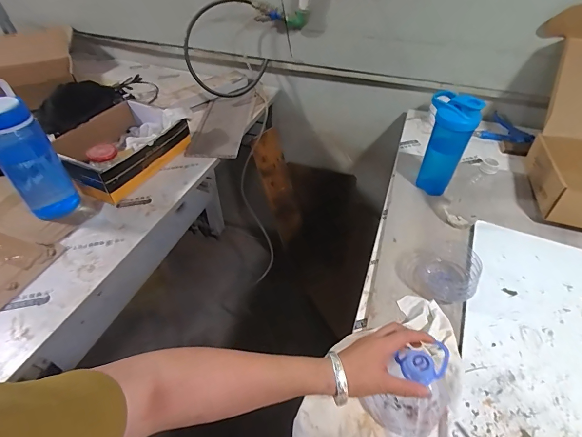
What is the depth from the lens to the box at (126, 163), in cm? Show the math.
Opposite edges: (69, 175), (185, 111)
Actual size parallel to the image plane ≈ 35.6 cm
Size in the image = √((185 - 69)² + (175 - 111)²) = 132 px
Focal length ≈ 330 px
Distance from the camera = focal length · actual size / size in the image = 330 · 35.6 / 132 = 89.0 cm
